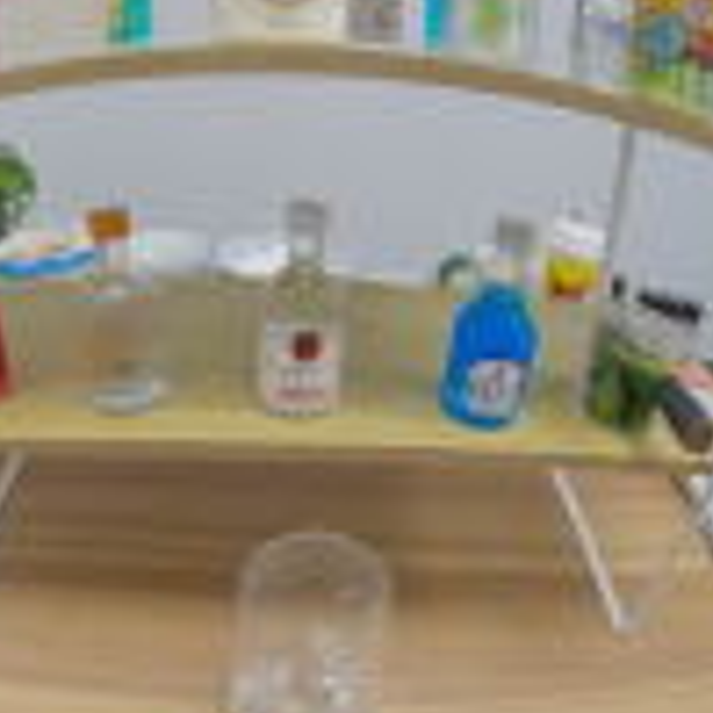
Euclidean the blue bottle at <493, 342>–the red label at <298, 327> (cm) = 9
the red label at <298, 327> camera range (cm) = 27
camera-nearest of point <615, 666> and the blue bottle at <493, 342> = blue bottle at <493, 342>
point <457, 522> or point <306, 306> in front = point <306, 306>
farther one between point <262, 399> and point <291, 90> = point <291, 90>
point <594, 478> to point <291, 90> dist (cm) = 171
